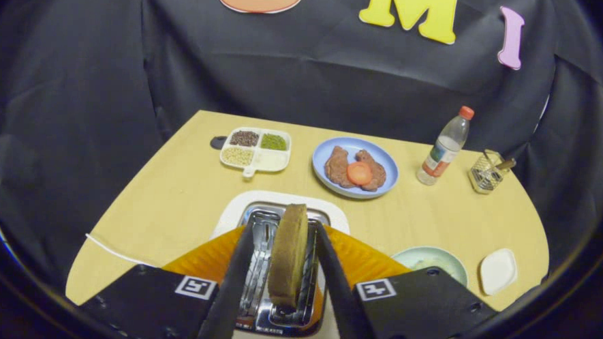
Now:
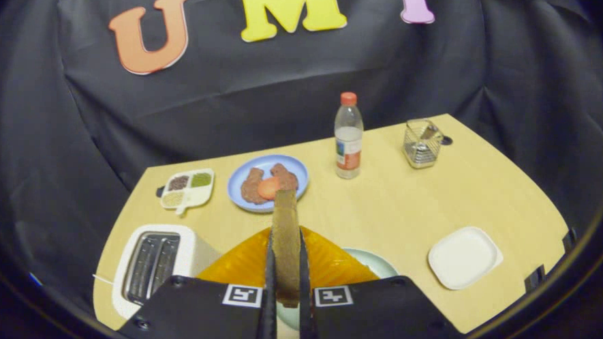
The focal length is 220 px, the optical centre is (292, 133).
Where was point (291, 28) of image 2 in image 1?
[407, 26]
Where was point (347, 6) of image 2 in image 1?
[459, 27]
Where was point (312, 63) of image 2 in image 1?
[414, 64]
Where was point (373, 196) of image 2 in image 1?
[444, 205]
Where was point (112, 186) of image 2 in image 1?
[144, 120]
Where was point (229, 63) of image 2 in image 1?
[334, 33]
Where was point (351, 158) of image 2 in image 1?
[442, 166]
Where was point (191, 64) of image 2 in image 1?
[295, 20]
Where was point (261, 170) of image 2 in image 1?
[346, 151]
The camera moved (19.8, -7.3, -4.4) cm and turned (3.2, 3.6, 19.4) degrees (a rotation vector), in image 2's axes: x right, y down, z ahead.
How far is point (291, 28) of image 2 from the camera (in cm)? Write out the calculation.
In image 1: (407, 26)
Lens distortion: too large to triangulate
Depth by eye ≈ 63.6 cm
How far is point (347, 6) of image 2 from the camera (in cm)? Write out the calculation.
In image 1: (459, 27)
Lens distortion: too large to triangulate
Depth by eye ≈ 60.2 cm
